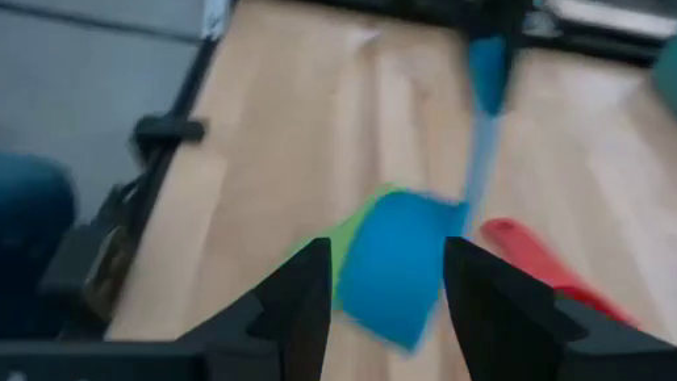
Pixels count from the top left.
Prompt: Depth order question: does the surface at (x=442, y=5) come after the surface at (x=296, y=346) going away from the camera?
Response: yep

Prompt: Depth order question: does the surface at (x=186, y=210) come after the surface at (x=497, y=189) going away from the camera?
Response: nope

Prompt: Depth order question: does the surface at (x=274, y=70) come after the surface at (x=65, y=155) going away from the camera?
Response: nope

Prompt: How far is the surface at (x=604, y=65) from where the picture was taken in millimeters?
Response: approximately 575 mm

